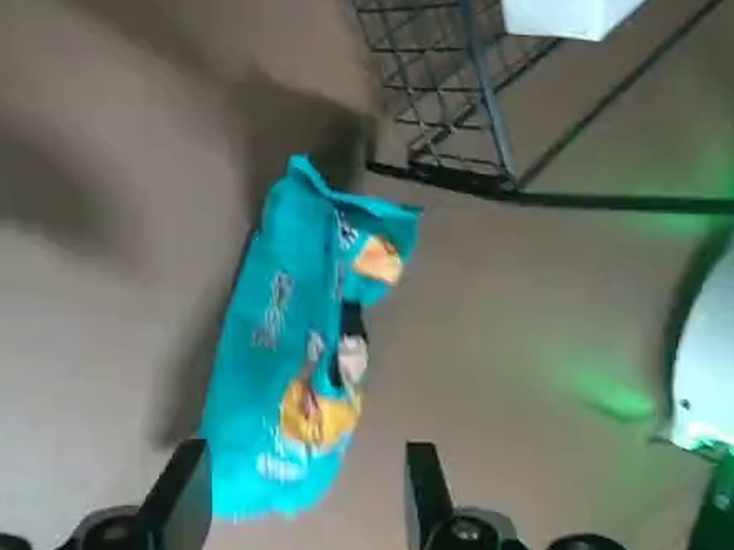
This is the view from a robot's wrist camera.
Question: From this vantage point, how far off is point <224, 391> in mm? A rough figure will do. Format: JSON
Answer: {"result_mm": 204}

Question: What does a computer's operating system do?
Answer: It manages the computer's hardware and lets other programs run on it.

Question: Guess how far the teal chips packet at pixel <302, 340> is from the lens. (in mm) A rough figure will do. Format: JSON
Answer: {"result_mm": 196}

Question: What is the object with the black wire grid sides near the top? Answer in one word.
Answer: Basket

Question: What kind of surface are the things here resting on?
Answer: They are resting on a plain, smooth brownish-beige surface.

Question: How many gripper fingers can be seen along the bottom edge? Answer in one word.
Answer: Two

